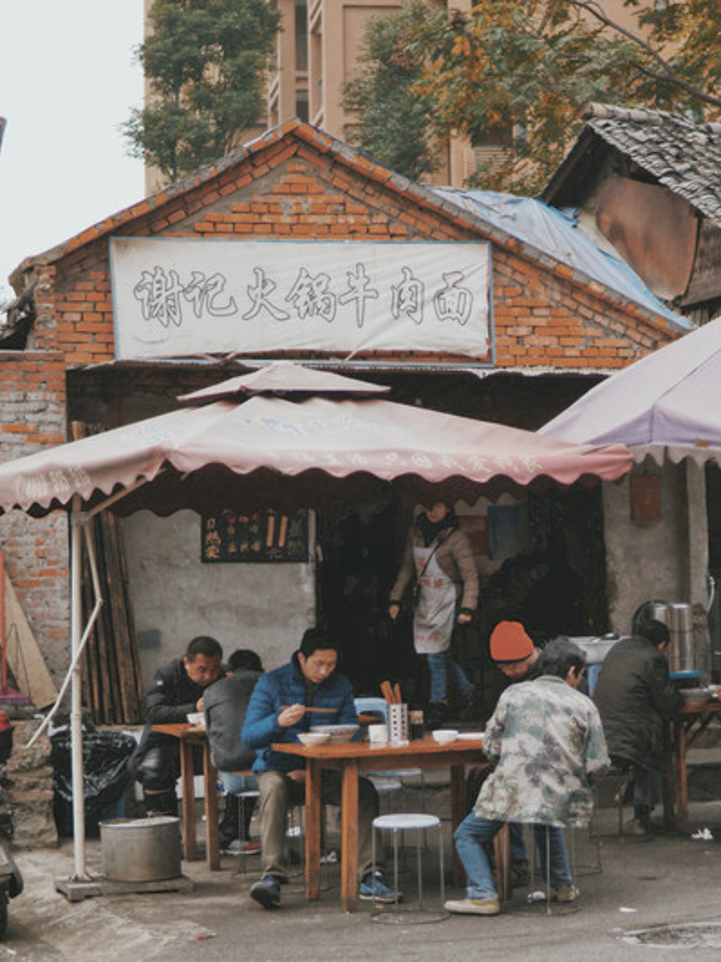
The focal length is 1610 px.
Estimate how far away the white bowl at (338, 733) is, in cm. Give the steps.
Edge pixels: (311, 731), (360, 729)
Real size ≈ 24.7 cm
Size in the image = √((360 - 311)² + (731 - 729)²) = 49 px
Depth = focal length · real size / size in the image = 1610 · 24.7 / 49 = 811.6 cm
